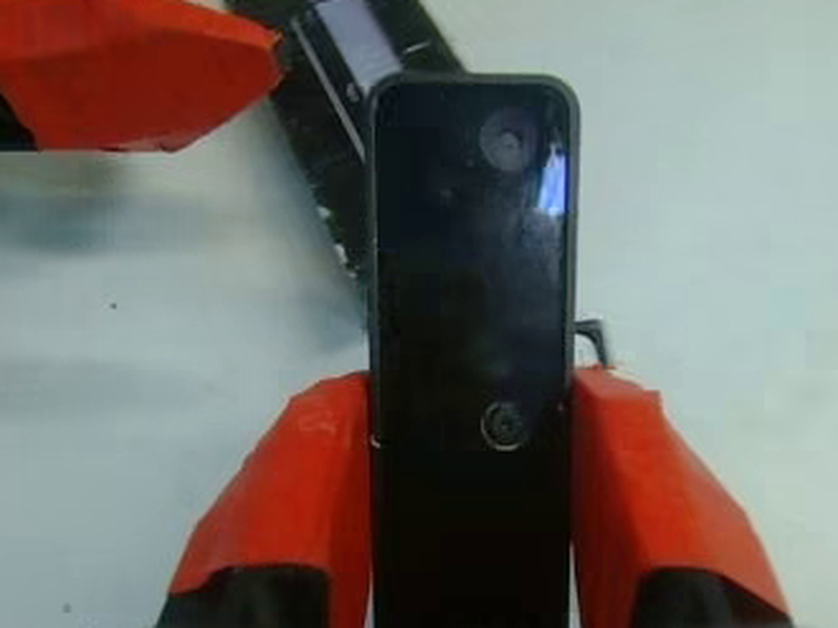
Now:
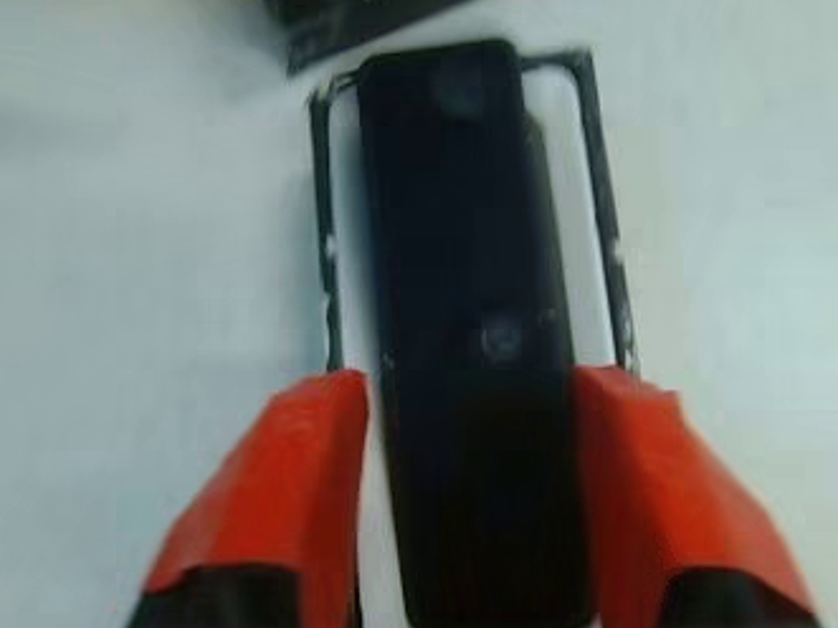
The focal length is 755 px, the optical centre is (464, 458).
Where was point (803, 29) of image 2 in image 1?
[766, 298]
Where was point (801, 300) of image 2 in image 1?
[785, 509]
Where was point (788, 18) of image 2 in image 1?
[754, 291]
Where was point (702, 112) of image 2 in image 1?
[692, 362]
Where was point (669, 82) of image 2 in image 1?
[665, 339]
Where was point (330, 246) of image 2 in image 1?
moved
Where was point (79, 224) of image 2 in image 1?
[197, 451]
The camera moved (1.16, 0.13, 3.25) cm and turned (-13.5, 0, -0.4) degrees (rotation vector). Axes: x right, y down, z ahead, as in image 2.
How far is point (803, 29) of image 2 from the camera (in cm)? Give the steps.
Match in image 1: (766, 298)
Lens distortion: small
With the camera's turn undone = (766, 298) rotated by (13.5, 0, 0.4) degrees = (793, 101)
Parallax in y = 101 - 29 = 72 px
Pixels from centre = 101 - 458 = -357 px
Depth = (focal length × move down - pixels from centre × move ahead) / parallax = (755 × 0.13 - (-357) × 3.25) / 72 = (98.15 - (-1160.25)) / 72 = 1258.4 / 72 = 17.5 cm
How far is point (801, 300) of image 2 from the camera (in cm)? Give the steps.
Match in image 1: (785, 509)
Lens distortion: small
With the camera's turn undone = (785, 509) rotated by (13.5, 0, 0.4) degrees = (789, 332)
Parallax in y = 332 - 300 = 32 px
Pixels from centre = 332 - 458 = -126 px
Depth = (focal length × move down - pixels from centre × move ahead) / parallax = (755 × 0.13 - (-126) × 3.25) / 32 = (98.15 - (-409.5)) / 32 = 507.65 / 32 = 15.9 cm
